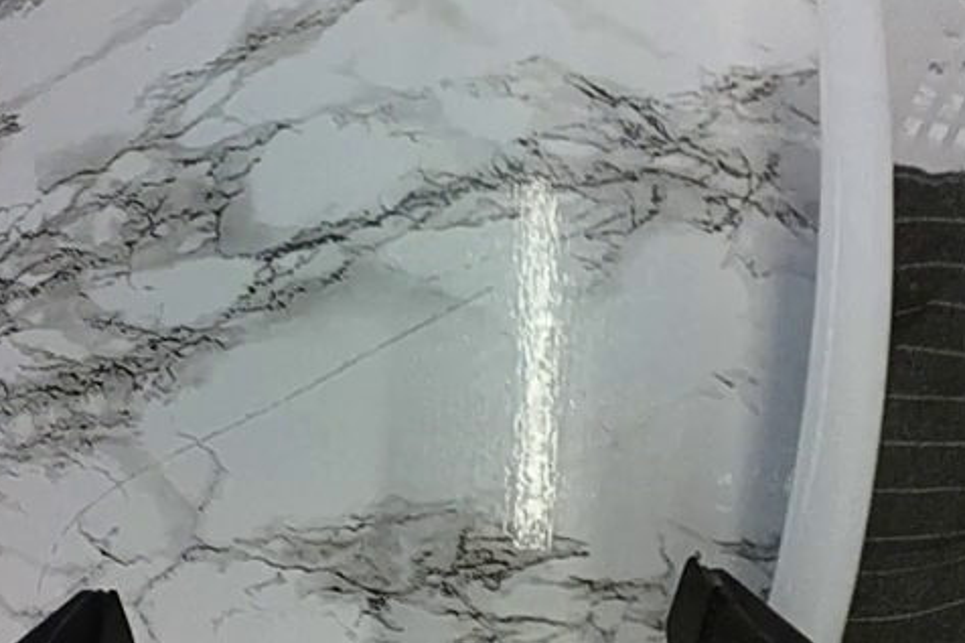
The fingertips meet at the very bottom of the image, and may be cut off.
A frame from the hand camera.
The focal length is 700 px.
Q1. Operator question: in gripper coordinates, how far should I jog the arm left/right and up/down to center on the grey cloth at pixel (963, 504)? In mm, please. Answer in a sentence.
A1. The alignment correction needed for the grey cloth at pixel (963, 504) in the gripper's frame is 175mm right and 43mm down.

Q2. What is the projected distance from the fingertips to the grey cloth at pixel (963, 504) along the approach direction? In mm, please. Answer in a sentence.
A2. To be level with the grey cloth at pixel (963, 504), the gripper must still advance 49mm.

